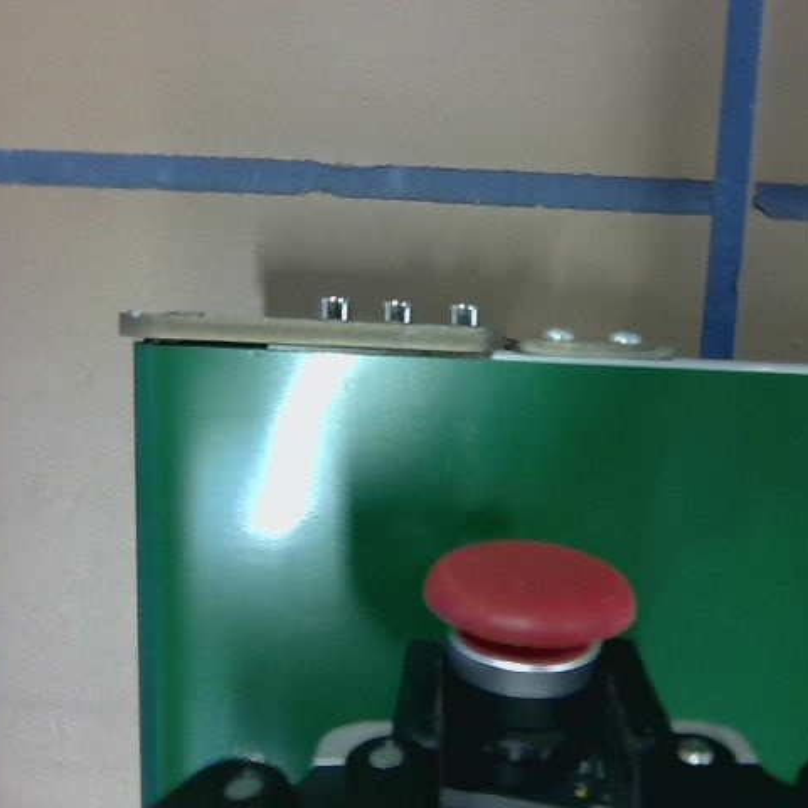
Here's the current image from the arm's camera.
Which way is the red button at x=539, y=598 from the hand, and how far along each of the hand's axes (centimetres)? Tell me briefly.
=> Estimate: 0.0 cm right, 2.3 cm up and 1.2 cm back.
